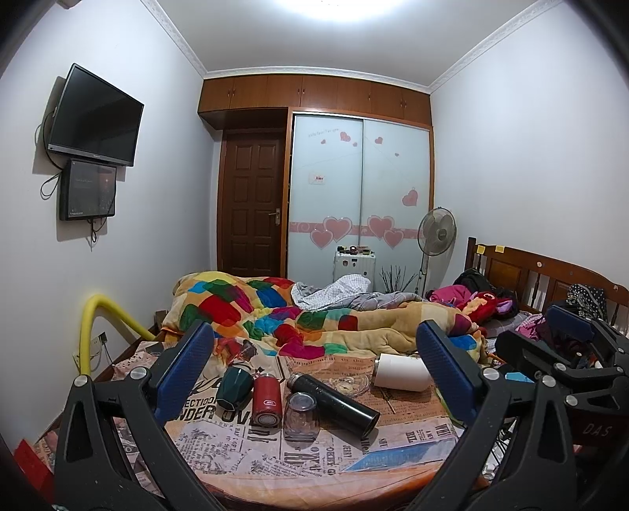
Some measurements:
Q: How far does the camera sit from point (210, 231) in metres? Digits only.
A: 2.90
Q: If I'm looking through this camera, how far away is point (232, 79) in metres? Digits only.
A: 2.00
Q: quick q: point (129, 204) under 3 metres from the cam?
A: yes
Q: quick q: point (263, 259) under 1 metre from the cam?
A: no
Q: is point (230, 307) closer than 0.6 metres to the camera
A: no
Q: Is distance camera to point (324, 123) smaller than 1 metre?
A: no
